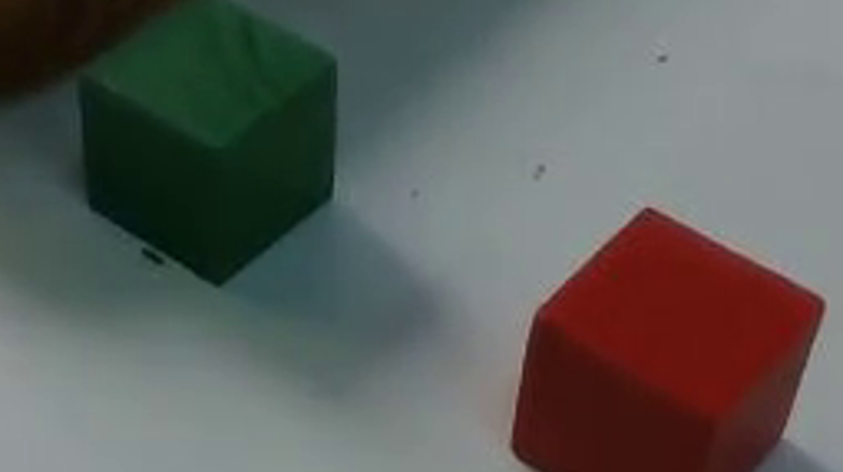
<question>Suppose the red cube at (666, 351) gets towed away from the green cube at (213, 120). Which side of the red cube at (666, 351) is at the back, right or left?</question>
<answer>left</answer>
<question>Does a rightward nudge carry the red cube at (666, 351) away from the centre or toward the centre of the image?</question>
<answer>away from the centre</answer>
